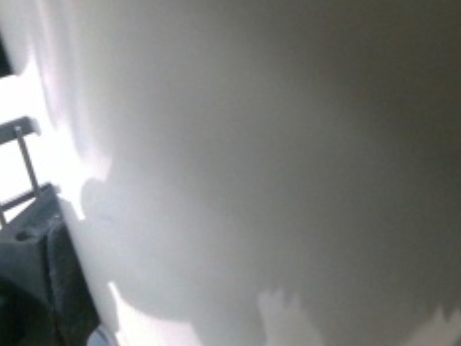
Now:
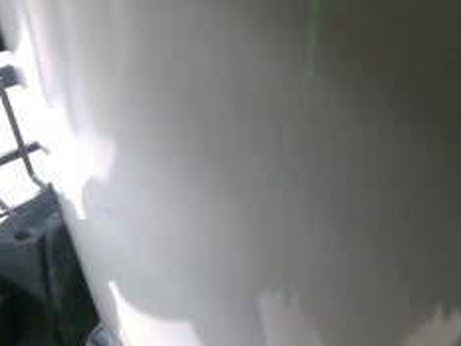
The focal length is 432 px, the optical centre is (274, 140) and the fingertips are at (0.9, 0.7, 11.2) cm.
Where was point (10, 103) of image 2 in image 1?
[28, 150]
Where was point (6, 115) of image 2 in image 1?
[23, 161]
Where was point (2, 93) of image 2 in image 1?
[21, 141]
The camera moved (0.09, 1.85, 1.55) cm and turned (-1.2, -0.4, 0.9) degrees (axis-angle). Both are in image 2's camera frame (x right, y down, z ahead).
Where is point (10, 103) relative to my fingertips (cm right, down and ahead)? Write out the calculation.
In image 1: (28, 150)
Lens distortion: small
Corrected for the turn = (28, 150) rotated by (1.2, 0.4, -0.9) degrees = (32, 145)
Parallax in y = 145 - 103 = 42 px
Pixels from centre = 145 - 140 = 5 px
Depth = (focal length * move down - pixels from centre * move ahead) / parallax = (432 * 1.85 - 5 * 1.55) / 42 = (799.2 - 7.75) / 42 = 791.45 / 42 = 18.8 cm
Right of the camera = (x - centre x) * depth / focal length = (10 - 274) * 18.8 / 432 = -11.5 cm
Down from the camera = (y - centre y) * depth / focal length = (103 - 140) * 18.8 / 432 = -1.6 cm
Offset = (right, down, depth) - fingertips = (-11.5, -1.6, 18.8) - (0.9, 0.7, 11.2) = (-12.4, -2.3, 7.6) cm
Between the fingers? no
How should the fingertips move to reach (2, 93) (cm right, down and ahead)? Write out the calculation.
In image 1: (21, 141)
Lens distortion: small
Corrected for the turn = (21, 141) rotated by (1.2, 0.4, -0.9) degrees = (25, 136)
Parallax in y = 136 - 93 = 43 px
Pixels from centre = 136 - 140 = -4 px
Depth = (focal length * move down - pixels from centre * move ahead) / parallax = (432 * 1.85 - (-4) * 1.55) / 43 = (799.2 - (-6.2)) / 43 = 805.4 / 43 = 18.7 cm
Right of the camera = (x - centre x) * depth / focal length = (2 - 274) * 18.7 / 432 = -11.8 cm
Down from the camera = (y - centre y) * depth / focal length = (93 - 140) * 18.7 / 432 = -2.0 cm
Offset = (right, down, depth) - fingertips = (-11.8, -2.0, 18.7) - (0.9, 0.7, 11.2) = (-12.7, -2.7, 7.5) cm
Between the fingers? no
